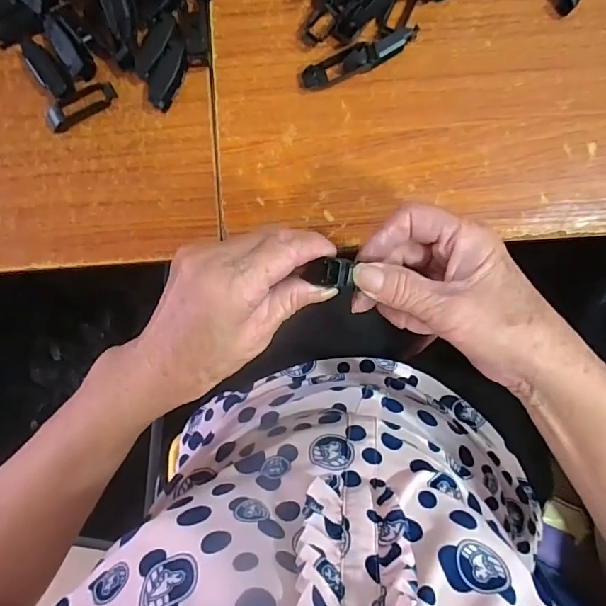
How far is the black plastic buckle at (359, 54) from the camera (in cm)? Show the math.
Edge pixels: (299, 82), (416, 34)
Real size: about 9.2 cm
Size in the image = sqrt((416 - 299)^2 + (82 - 34)^2) = 126 px
Focal length: about 460 px
Distance from the camera = focal length * real size / size in the image = 460 * 9.2 / 126 = 33.6 cm
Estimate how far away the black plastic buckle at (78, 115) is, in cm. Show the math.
Edge pixels: (47, 124), (114, 87)
Real size: about 5.8 cm
Size in the image = sqrt((114 - 47)^2 + (124 - 87)^2) = 77 px
Distance from the camera = focal length * real size / size in the image = 460 * 5.8 / 77 = 34.6 cm
